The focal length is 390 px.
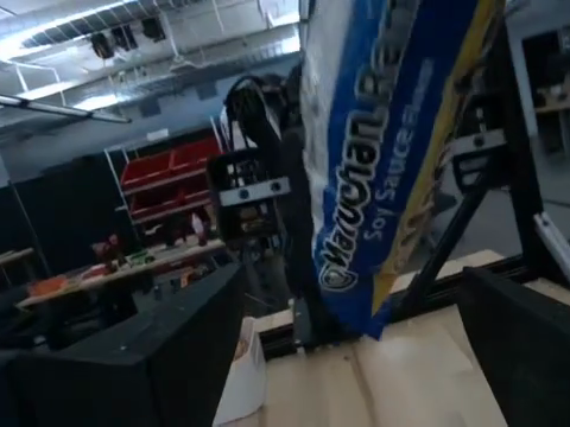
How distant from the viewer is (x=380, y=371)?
511mm

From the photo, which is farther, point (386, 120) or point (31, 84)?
point (31, 84)

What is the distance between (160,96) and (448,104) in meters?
4.626

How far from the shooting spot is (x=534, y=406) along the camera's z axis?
0.230ft

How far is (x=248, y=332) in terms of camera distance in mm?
586

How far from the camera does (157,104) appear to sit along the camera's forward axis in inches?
170.37

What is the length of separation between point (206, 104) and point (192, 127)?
0.294 meters

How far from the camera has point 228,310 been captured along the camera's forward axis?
91 millimetres

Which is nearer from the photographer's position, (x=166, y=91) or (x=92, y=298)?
(x=92, y=298)

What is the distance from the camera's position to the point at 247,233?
0.847ft

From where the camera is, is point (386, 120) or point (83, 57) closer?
point (386, 120)

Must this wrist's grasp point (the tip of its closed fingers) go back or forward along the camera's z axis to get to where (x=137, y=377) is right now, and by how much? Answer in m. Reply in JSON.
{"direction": "back", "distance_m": 0.051}

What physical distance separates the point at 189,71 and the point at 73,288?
2.623 metres

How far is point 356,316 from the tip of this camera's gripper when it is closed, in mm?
34

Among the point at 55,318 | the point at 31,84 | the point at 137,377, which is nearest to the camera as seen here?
the point at 137,377

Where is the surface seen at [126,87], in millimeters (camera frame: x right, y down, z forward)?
(-1675, -1347, 4277)

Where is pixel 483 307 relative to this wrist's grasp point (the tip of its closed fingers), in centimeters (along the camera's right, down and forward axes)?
(2.6, 0.3, -2.1)

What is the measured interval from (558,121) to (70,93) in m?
5.179

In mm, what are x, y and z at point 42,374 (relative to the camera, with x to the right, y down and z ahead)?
(-25, 16, 41)

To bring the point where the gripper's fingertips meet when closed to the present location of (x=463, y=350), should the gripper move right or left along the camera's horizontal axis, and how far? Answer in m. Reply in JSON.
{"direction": "right", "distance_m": 0.220}

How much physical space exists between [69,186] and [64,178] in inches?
3.73

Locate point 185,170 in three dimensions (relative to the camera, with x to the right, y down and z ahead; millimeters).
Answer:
(-821, -363, 3326)

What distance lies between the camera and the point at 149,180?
3.314 metres

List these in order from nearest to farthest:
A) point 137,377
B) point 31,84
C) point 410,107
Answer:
point 137,377 → point 410,107 → point 31,84

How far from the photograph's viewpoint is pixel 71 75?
4181 millimetres

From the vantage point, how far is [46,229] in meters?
3.631

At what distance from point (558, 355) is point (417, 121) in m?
0.061
